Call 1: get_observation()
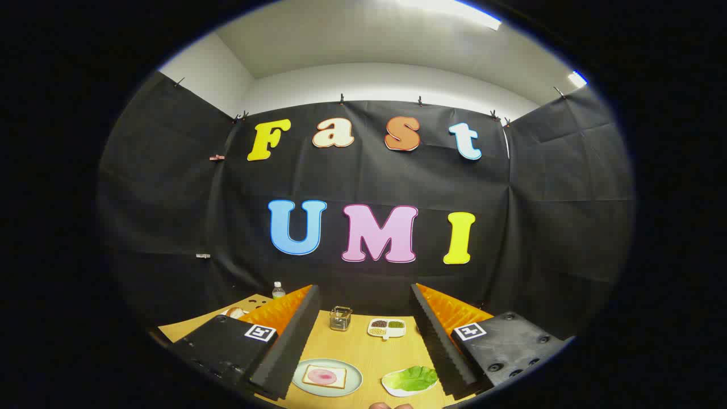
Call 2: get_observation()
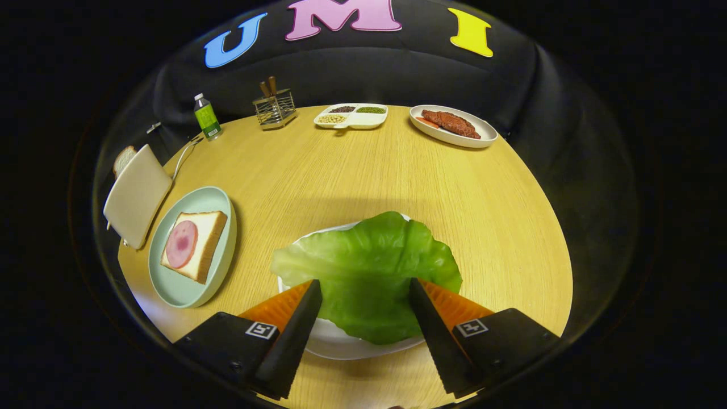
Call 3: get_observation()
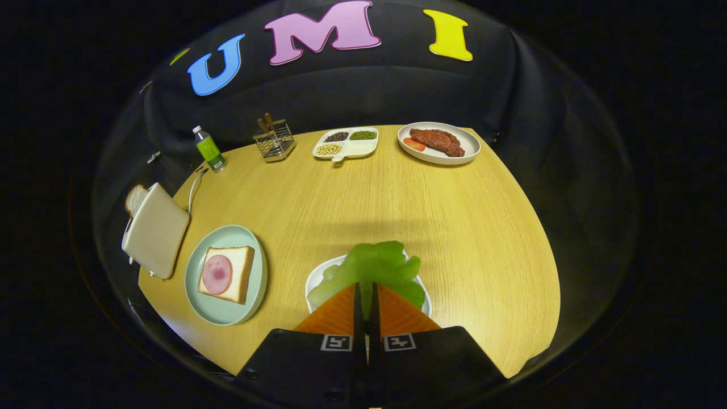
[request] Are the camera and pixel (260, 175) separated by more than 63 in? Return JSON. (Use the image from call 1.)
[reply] {"result": false}
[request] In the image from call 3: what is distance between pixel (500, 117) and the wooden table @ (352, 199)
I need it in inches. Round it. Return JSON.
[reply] {"result_in": 29}
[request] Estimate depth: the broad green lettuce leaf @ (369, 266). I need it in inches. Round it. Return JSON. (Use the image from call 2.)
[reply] {"result_in": 6}
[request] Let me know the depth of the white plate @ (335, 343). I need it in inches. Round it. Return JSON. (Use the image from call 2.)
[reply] {"result_in": 5}
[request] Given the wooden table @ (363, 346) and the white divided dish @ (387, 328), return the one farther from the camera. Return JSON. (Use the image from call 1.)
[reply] {"result": "white divided dish"}
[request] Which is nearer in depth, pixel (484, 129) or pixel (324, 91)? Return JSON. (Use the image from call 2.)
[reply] {"result": "pixel (484, 129)"}
